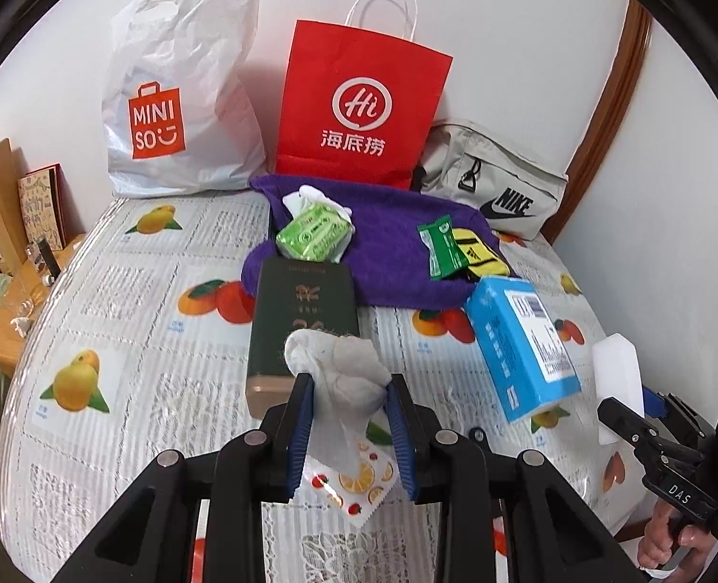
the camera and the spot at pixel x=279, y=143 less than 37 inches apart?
yes
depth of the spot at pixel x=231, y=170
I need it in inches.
14.3 inches.
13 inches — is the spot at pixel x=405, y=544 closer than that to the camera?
yes
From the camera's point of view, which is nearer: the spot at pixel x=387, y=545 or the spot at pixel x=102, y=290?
It looks like the spot at pixel x=387, y=545 is nearer.
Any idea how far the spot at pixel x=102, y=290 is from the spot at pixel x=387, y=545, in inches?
My estimate is 14.5 inches.
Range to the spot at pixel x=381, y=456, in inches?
The spot at pixel x=381, y=456 sits about 8.2 inches away.
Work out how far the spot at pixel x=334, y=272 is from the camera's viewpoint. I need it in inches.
I'd estimate 9.6 inches.
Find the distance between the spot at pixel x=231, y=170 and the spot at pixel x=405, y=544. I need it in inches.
It comes to 18.5 inches.
